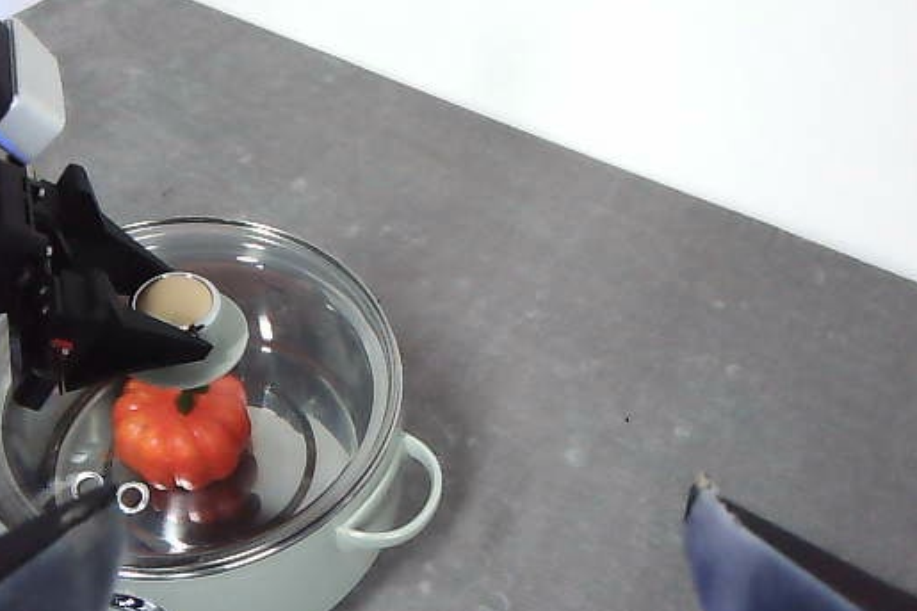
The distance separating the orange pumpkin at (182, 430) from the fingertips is 35.5cm.
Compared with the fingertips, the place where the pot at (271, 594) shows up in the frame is lower.
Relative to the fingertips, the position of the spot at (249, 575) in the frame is lower.
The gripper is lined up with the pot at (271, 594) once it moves 7.0cm to the left and 19.8cm down.
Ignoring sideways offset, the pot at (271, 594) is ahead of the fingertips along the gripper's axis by 22.9cm.
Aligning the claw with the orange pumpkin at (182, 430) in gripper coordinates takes 12.9cm to the left and 13.9cm down.
